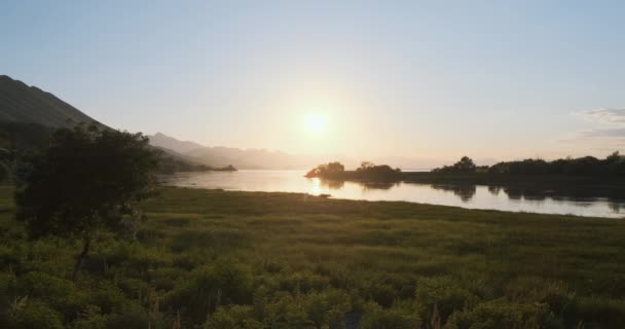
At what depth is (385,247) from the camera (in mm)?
21500

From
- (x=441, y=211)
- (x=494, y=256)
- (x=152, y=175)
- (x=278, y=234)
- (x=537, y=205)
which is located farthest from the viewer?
(x=537, y=205)

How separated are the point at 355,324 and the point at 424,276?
6.17m

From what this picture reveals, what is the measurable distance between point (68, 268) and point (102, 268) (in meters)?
1.42

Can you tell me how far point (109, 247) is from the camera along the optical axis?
1845 cm

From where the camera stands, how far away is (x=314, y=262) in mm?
16984

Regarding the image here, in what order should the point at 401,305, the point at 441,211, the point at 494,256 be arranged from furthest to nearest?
the point at 441,211 → the point at 494,256 → the point at 401,305

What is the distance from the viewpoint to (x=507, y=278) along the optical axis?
15.4 metres

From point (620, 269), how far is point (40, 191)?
77.6 feet

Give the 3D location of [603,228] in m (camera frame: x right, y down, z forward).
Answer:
(23.18, 5.11, 30.22)

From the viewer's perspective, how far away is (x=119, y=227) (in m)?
13.2

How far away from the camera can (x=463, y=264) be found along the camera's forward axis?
17.5 metres

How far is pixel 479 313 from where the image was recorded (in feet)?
32.0

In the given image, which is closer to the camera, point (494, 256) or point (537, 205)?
point (494, 256)

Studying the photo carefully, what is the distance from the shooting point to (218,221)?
30.6 metres

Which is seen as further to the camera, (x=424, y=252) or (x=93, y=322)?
(x=424, y=252)

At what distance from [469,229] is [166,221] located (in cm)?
2353

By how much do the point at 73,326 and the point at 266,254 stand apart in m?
10.0

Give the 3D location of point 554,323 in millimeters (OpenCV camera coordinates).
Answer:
(6353, 4168, 9969)

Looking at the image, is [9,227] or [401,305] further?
[9,227]

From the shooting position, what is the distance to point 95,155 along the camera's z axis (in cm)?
1245

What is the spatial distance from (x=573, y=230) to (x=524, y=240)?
26.1 feet

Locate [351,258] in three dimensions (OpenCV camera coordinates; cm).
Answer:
(183, 447, 1806)
